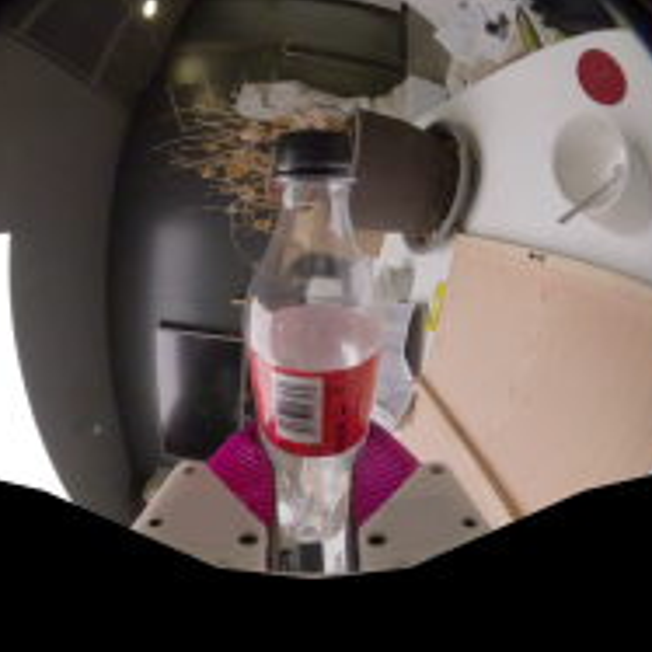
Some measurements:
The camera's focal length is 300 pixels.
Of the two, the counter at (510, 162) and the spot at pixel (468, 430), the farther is the spot at pixel (468, 430).
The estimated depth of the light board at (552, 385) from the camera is 9.8 in.
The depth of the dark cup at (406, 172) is 16.2 in.
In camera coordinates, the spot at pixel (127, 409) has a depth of 107.5 in.
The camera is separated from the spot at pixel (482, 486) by 12.1 in.
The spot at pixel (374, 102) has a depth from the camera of 69.4 in.
